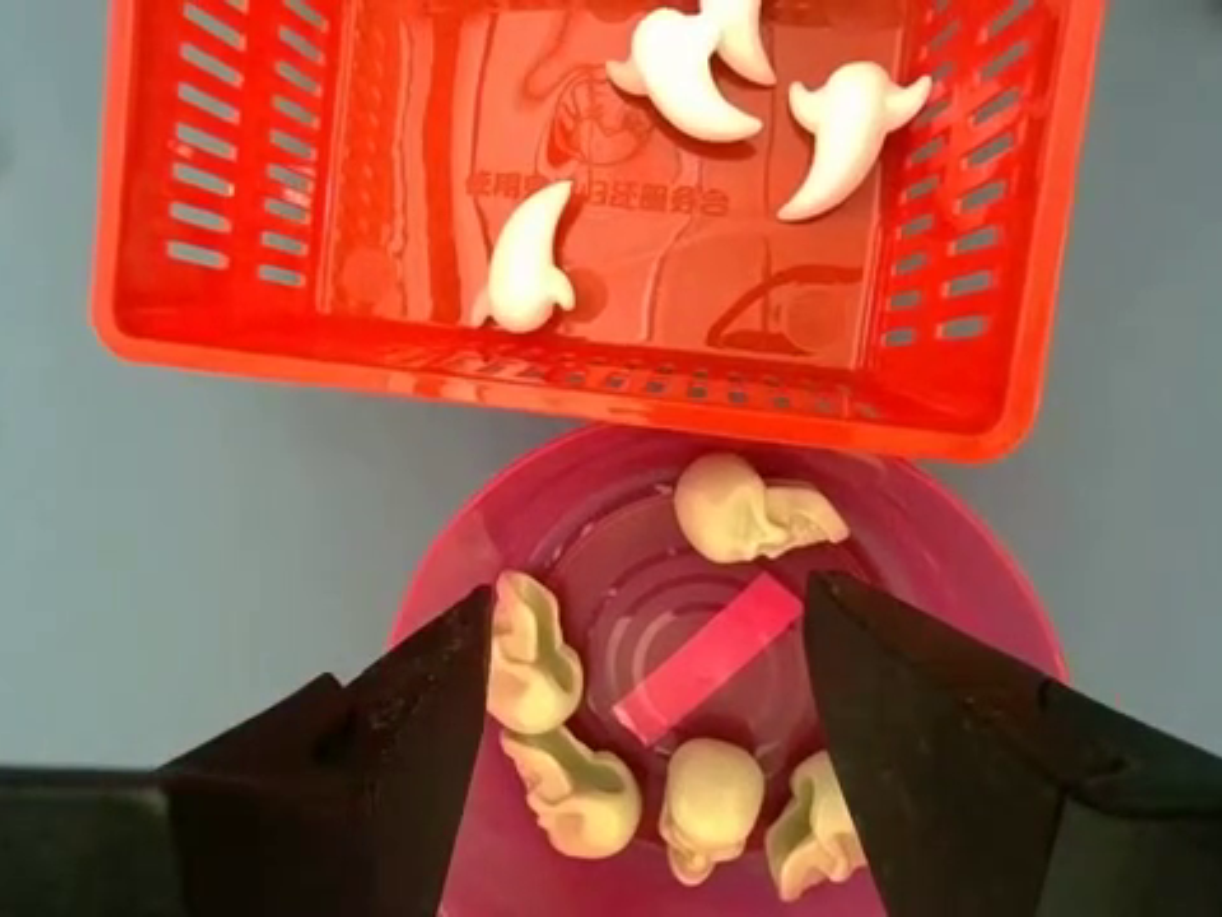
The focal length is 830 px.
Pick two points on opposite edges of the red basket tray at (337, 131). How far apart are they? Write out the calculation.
True size ≈ 15.1 cm
Opposite edges: (101, 165), (1064, 232)
Size in pixels = √((1064 - 101)² + (232 - 165)²) = 965 px
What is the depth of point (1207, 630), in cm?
16.5
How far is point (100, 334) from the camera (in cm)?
14.0
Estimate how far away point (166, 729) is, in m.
0.209
